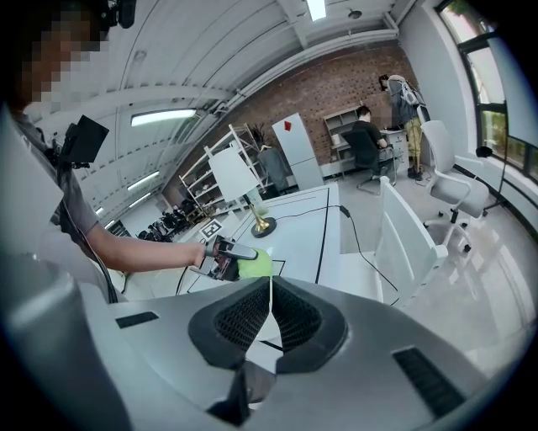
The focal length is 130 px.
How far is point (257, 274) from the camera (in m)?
0.288
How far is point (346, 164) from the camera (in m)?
2.379
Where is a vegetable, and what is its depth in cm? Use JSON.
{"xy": [255, 264], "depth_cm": 29.3}
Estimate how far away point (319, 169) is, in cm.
221.0
